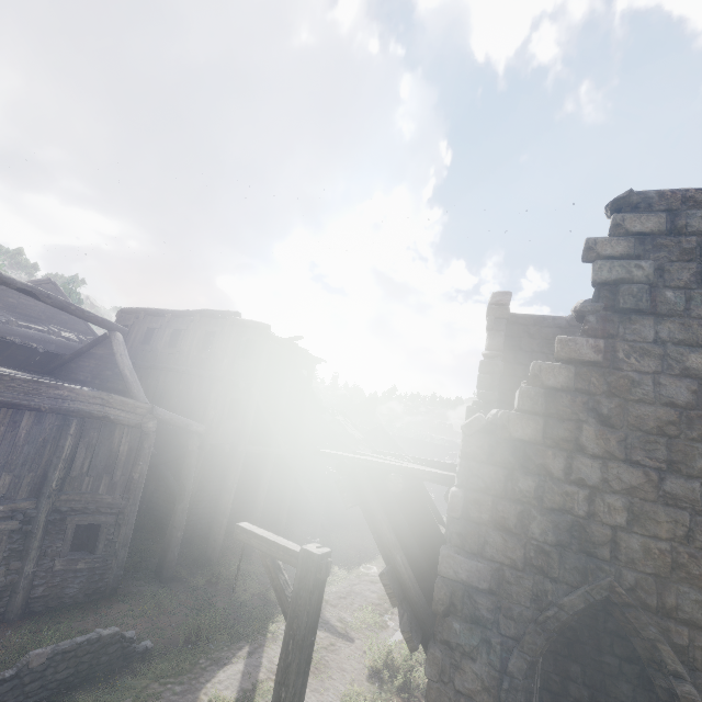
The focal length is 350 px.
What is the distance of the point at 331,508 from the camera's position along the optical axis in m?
26.5

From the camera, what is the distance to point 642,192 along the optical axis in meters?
5.39

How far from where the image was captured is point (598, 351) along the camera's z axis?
5.00 metres

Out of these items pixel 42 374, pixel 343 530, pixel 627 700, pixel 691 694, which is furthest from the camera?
pixel 343 530

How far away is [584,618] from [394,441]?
32188 millimetres

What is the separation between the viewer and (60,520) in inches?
389

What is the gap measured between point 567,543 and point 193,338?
15960 millimetres

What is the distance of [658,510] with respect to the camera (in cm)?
435

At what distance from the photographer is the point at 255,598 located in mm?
13258

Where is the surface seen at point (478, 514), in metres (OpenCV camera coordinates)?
(1.83, 2.35, 5.02)

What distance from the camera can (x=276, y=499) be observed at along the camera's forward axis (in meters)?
22.3

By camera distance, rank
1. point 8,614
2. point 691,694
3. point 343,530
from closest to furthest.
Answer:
point 691,694, point 8,614, point 343,530

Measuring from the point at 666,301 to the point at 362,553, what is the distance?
70.5 ft

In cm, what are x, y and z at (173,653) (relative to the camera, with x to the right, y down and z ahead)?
(-463, 790, 918)

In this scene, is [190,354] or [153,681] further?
[190,354]

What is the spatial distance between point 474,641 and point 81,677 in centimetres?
869

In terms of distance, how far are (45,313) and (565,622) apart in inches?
1251

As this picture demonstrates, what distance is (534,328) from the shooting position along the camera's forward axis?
10.6 m

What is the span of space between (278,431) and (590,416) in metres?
15.7

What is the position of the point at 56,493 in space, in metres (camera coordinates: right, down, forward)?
(-8.13, 3.92, 9.69)

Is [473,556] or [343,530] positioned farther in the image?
[343,530]

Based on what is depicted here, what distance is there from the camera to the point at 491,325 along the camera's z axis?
369 inches
